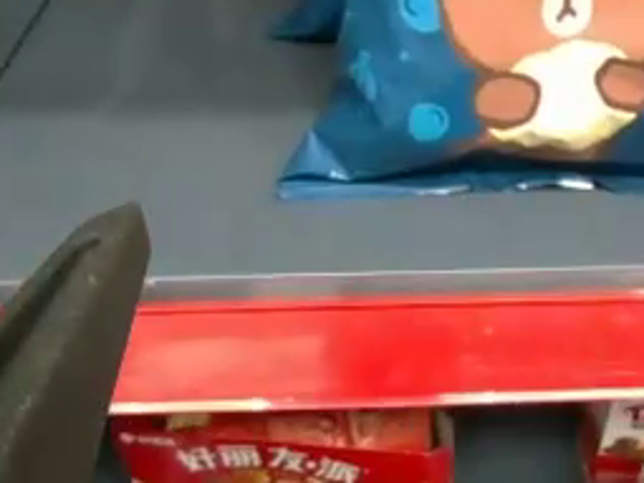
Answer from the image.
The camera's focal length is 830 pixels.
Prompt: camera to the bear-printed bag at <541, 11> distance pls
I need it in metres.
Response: 0.273 metres

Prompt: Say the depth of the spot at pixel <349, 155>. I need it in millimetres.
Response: 318 millimetres

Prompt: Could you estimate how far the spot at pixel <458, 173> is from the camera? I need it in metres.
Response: 0.323 metres

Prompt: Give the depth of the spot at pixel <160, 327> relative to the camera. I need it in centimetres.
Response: 29.5 centimetres

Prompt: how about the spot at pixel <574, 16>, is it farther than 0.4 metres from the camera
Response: no

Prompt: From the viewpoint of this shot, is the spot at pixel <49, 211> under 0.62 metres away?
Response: yes

